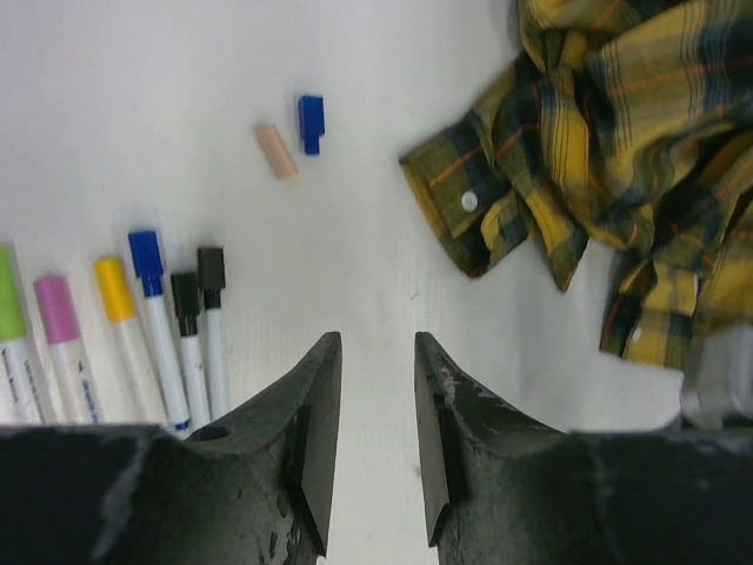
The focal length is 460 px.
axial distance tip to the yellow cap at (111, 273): 6 cm
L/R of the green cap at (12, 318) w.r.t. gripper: left
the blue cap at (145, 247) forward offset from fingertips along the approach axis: 8 cm
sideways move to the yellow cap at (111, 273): 13 cm left
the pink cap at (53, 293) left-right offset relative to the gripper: 15 cm left
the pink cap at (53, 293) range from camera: 21 cm
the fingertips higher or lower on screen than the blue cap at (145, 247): lower
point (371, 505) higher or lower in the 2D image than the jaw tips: lower
